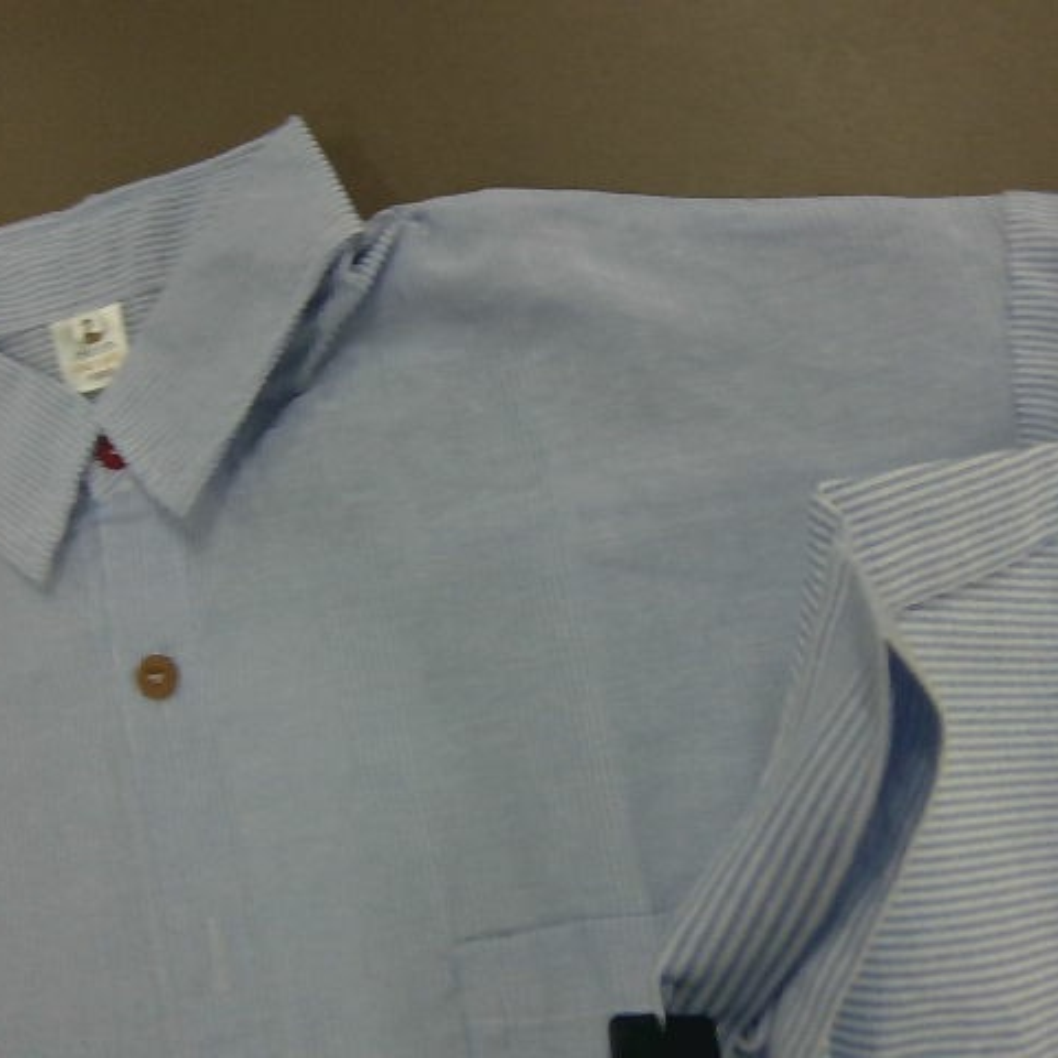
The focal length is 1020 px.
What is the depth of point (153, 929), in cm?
29.1
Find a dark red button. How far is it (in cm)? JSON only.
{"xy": [113, 461], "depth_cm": 30.9}
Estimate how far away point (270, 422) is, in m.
0.300
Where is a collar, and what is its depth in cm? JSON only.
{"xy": [234, 236], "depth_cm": 29.9}
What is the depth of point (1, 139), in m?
0.334
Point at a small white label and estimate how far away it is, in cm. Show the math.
Location: (93, 347)
Endpoints: (84, 313), (103, 386)
Span in pixels = √((103 - 84)² + (386 - 313)²) = 75 px
Real span ≈ 2.4 cm
Depth = focal length × real span / span in pixels = 1020 × 2.4 / 75 = 32.6 cm
